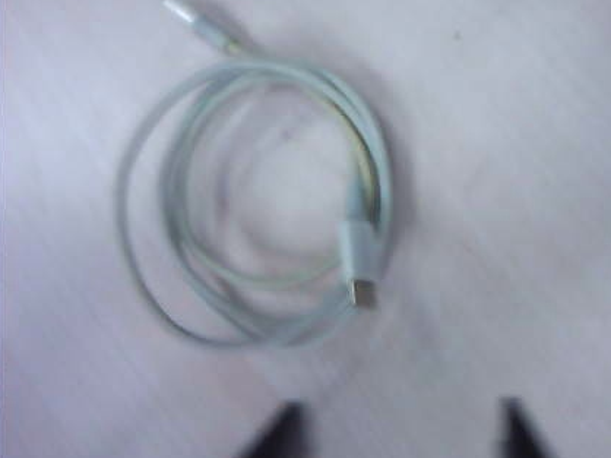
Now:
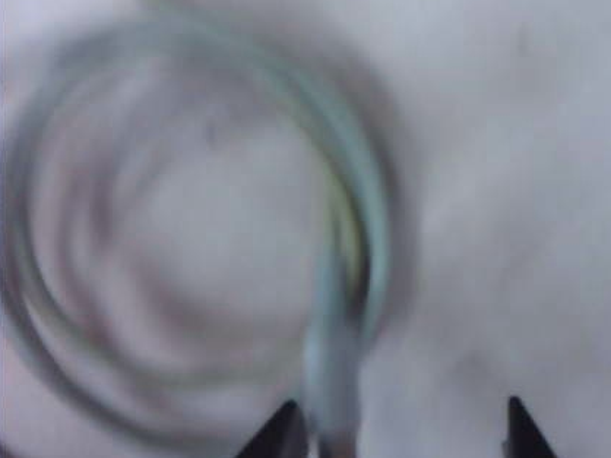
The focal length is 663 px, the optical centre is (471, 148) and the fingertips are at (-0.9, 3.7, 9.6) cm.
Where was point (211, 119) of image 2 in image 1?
[284, 125]
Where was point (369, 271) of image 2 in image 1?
[379, 192]
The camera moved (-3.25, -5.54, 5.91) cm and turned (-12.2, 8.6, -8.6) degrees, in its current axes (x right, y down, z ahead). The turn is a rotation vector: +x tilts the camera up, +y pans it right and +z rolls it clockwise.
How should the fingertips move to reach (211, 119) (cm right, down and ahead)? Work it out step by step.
Same point in image 1: (284, 125)
Lens distortion: small
With the camera's turn undone = (284, 125) rotated by (12.2, -8.6, 8.6) degrees = (179, -64)
Disparity in y = -64 - 119 = -183 px
Pixels from centre = -64 - 148 = -212 px
Depth = (focal length * move down - pixels from centre * move ahead) / disparity = (663 * (-5.54) - (-212) * 5.91) / (-183) = (-3673.02 - (-1252.92)) / (-183) = -2420.1 / (-183) = 13.2 cm
Right of the camera = (x - centre x) * depth / focal length = (211 - 471) * 13.2 / 663 = -5.2 cm
Down from the camera = (y - centre y) * depth / focal length = (119 - 148) * 13.2 / 663 = -0.6 cm
From the fingertips = (right, down, depth) - fingertips = (-5.2, -0.6, 13.2) - (-0.9, 3.7, 9.6) = (-4.3, -4.3, 3.6) cm
Between the fingers? no
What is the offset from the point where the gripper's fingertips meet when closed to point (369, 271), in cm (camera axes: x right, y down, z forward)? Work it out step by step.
Same point in image 1: (379, 192)
Lens distortion: small
With the camera's turn undone = (379, 192) rotated by (12.2, -8.6, 8.6) degrees = (278, 27)
Disparity in y = 27 - 271 = -244 px
Pixels from centre = 27 - 148 = -121 px
Depth = (focal length * move down - pixels from centre * move ahead) / disparity = (663 * (-5.54) - (-121) * 5.91) / (-244) = (-3673.02 - (-715.11)) / (-244) = -2957.91 / (-244) = 12.1 cm
Right of the camera = (x - centre x) * depth / focal length = (369 - 471) * 12.1 / 663 = -1.9 cm
Down from the camera = (y - centre y) * depth / focal length = (271 - 148) * 12.1 / 663 = 2.2 cm
From the fingertips = (right, down, depth) - fingertips = (-1.9, 2.2, 12.1) - (-0.9, 3.7, 9.6) = (-1.0, -1.5, 2.5) cm
Between the fingers? no
